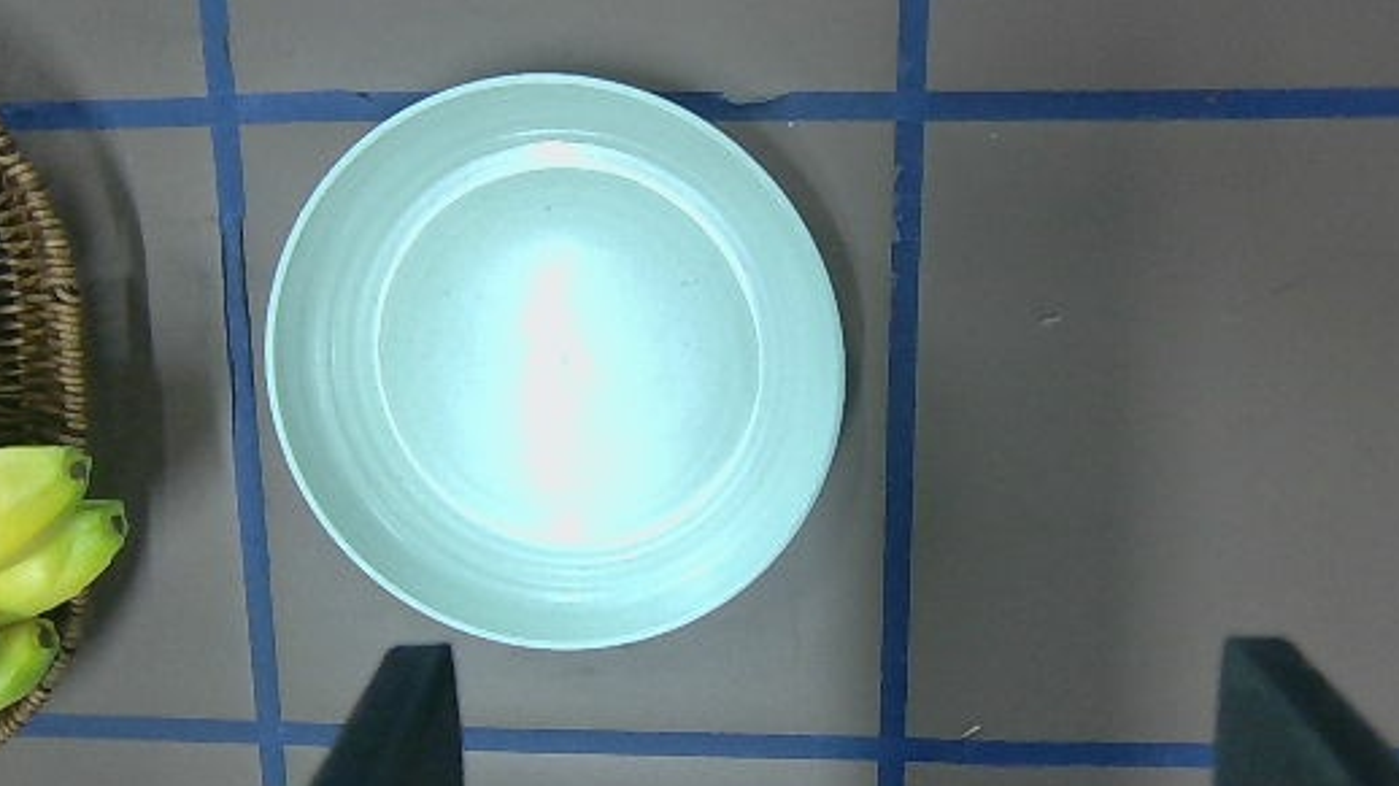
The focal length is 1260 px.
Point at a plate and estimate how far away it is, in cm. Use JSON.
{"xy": [557, 344], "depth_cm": 44.0}
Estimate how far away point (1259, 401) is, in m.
0.435
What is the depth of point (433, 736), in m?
0.133
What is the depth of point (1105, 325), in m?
0.433
